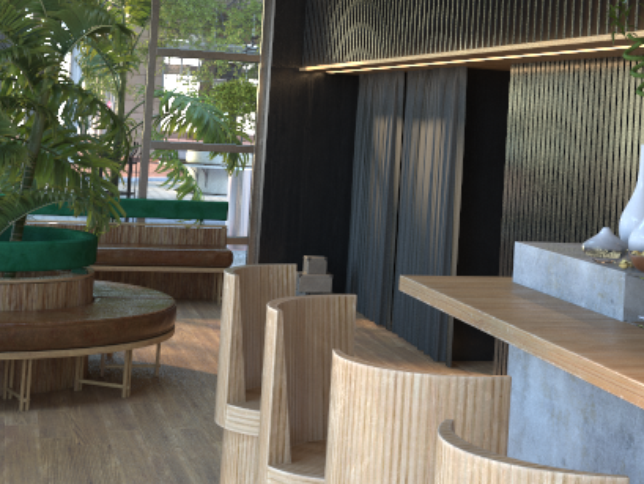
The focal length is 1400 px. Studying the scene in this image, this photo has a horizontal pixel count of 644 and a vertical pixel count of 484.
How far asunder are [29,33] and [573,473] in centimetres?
729

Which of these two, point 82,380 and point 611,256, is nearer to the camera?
point 611,256

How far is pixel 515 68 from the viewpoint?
8.54 metres

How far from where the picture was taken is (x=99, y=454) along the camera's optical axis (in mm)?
6911

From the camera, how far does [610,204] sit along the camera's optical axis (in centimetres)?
709

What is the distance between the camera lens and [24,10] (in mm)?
8987

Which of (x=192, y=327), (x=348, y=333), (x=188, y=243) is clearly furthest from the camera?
(x=188, y=243)

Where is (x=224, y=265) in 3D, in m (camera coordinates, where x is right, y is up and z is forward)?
(-0.80, -0.18, 12.09)

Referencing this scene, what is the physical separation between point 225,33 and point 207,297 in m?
2.31

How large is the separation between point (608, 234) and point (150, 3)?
8.48 meters

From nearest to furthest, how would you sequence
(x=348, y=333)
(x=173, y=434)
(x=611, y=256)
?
(x=348, y=333)
(x=611, y=256)
(x=173, y=434)

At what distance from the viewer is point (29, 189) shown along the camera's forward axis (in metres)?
8.80

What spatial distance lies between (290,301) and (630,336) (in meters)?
0.97

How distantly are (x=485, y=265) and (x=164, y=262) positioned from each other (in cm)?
327

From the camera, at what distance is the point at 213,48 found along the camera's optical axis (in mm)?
12549

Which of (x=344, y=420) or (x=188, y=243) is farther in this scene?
(x=188, y=243)

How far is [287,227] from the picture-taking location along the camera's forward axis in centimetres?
1261

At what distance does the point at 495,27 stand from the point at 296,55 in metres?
5.25

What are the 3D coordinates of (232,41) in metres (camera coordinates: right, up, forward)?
(-0.80, 1.78, 12.58)

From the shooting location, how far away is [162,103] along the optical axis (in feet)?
41.1

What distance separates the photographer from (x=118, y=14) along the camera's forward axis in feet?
40.5

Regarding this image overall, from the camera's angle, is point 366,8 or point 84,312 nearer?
point 84,312

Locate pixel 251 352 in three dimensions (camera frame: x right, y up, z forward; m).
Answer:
(-0.23, -0.36, 4.83)
